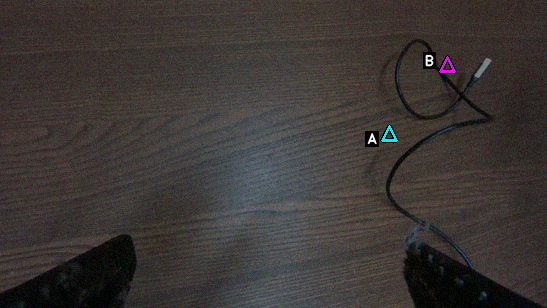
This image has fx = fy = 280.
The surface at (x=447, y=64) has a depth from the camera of 430 millimeters.
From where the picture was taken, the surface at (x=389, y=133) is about 385 millimeters away.
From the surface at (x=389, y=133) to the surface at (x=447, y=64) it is 162 millimeters.
